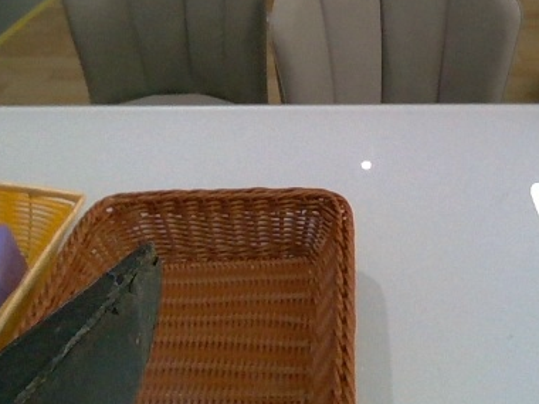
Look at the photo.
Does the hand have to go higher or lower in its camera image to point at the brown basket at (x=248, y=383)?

Down.

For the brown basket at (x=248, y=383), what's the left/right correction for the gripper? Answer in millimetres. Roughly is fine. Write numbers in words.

Left eighty-five millimetres.

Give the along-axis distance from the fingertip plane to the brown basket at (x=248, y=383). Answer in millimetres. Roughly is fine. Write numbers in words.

Two hundred four millimetres.

